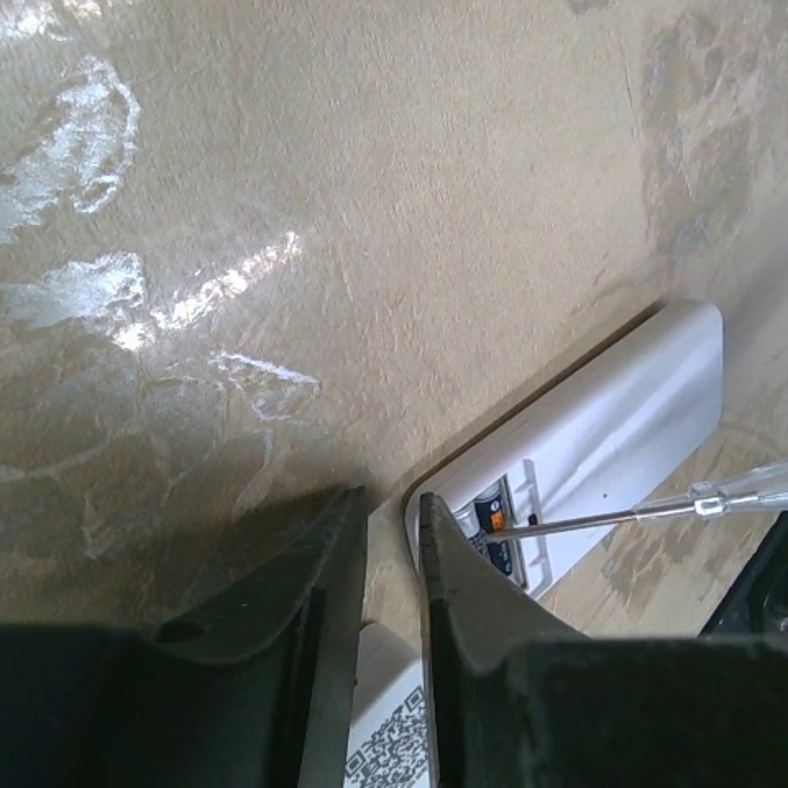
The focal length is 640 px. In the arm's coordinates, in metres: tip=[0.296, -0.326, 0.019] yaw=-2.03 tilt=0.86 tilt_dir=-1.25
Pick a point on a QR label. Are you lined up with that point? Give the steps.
QR label: pixel (391, 759)
Where the gripper would land if it went straight down: (369, 493)
Gap right in the picture ≈ -0.008 m, after correcting for the viewing angle (in raw pixels, the point is right of the landing spot)
Gap up in the picture ≈ -0.061 m
Picture right, in the arm's axes = (cos(yaw), sin(yaw)) = (cos(-2.03), sin(-2.03)) = (-0.443, -0.896)
Picture up, in the arm's axes = (-sin(yaw), cos(yaw)) = (0.896, -0.443)
Move = gap right × picture right + gap up × picture up = -0.008 × (-0.443, -0.896) + (-0.061) × (0.896, -0.443) = (-0.051, 0.034) m
Goal = tip + move = (0.296, -0.326) + (-0.051, 0.034) = (0.245, -0.292) m
Length of the move = √((-0.051)² + 0.034²) = 0.061 m
Lined up (within 0.02 m)? 0.061 ≥ 0.02, so no
